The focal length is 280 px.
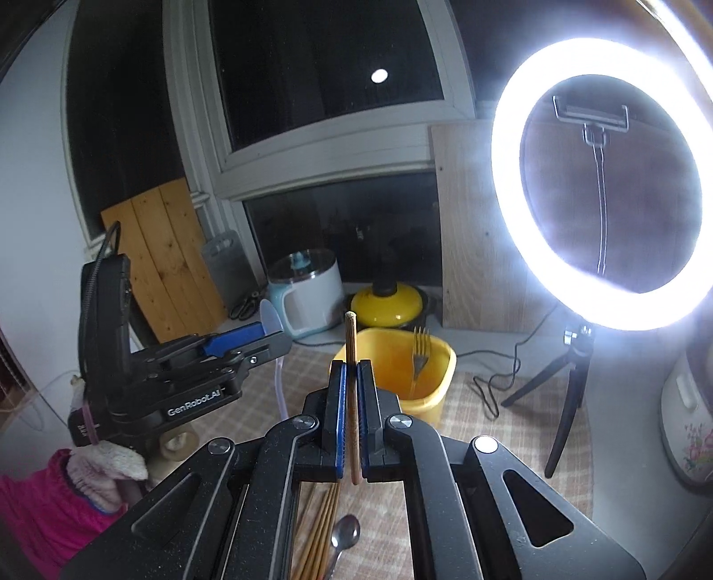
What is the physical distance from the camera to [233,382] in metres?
0.140

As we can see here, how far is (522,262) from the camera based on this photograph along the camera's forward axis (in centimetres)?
44.2

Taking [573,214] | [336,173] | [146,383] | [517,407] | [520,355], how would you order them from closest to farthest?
1. [146,383]
2. [573,214]
3. [517,407]
4. [520,355]
5. [336,173]

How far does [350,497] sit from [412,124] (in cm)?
61.8

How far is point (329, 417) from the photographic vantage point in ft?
0.263

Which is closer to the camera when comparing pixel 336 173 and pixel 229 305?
pixel 336 173

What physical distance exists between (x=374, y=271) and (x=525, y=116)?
57.1cm

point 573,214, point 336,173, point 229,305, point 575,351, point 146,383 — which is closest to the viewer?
point 146,383

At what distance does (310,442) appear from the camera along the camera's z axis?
73 millimetres

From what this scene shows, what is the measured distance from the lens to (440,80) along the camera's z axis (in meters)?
0.394

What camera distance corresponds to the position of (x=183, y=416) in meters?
0.117

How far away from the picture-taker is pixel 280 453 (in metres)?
0.063

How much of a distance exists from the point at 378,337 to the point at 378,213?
0.365 meters

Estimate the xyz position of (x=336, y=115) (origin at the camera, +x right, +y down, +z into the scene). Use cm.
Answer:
(-4.3, -38.0, 51.1)

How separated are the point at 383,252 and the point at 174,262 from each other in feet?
1.813

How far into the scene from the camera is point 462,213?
46.1 centimetres

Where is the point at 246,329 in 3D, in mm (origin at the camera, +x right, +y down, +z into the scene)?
(-95, 34, 222)

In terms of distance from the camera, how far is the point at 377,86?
1.469 feet

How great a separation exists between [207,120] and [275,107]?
23.6 centimetres

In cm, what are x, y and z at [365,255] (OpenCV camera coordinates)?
(2.4, -9.1, 71.7)

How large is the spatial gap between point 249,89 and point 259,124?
4.47 inches

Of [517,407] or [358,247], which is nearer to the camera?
[517,407]

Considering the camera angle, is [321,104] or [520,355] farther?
[321,104]
